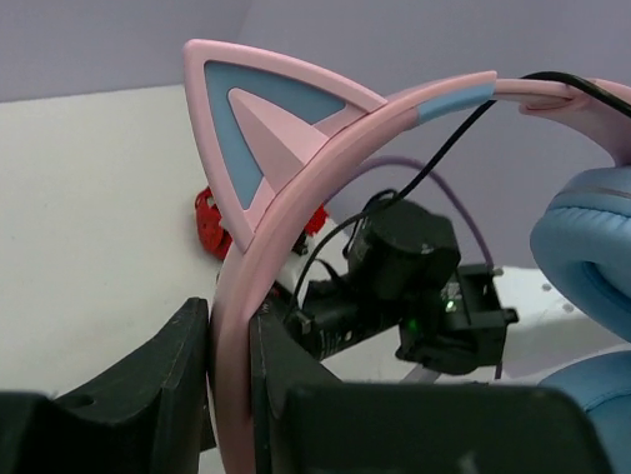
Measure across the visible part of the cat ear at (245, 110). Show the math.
Actual size ≈ 4.2 cm
Endpoints: (183, 51), (303, 166)
Size in the image = √((303 − 183)² + (166 − 51)²) = 166 px
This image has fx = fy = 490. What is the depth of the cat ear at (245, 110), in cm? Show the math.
Depth = focal length × actual size ÷ size in the image = 490 × 4.2 ÷ 166 = 12.4 cm
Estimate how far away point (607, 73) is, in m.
0.61
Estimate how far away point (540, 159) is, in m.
0.69
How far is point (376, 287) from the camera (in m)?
0.35
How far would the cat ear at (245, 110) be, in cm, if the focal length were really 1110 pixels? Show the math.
Depth = focal length × actual size ÷ size in the image = 1110 × 4.2 ÷ 166 = 28.1 cm
